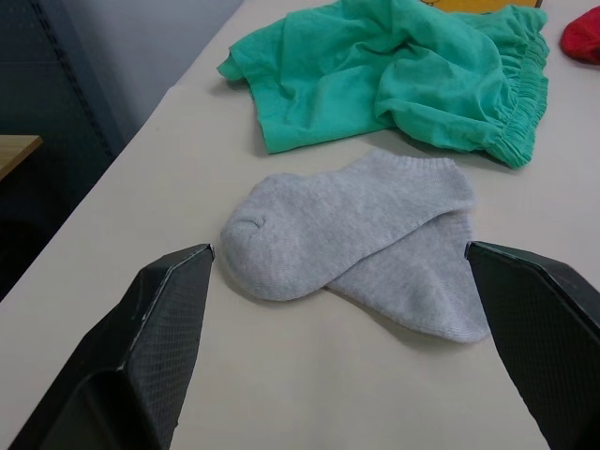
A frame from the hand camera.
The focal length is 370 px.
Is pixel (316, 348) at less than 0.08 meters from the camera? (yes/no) no
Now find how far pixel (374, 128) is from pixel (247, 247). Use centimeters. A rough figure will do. 16 centimeters
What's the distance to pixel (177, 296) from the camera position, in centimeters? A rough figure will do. 7 centimeters
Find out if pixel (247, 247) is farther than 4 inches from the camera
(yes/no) yes
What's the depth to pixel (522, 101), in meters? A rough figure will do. 0.28 meters
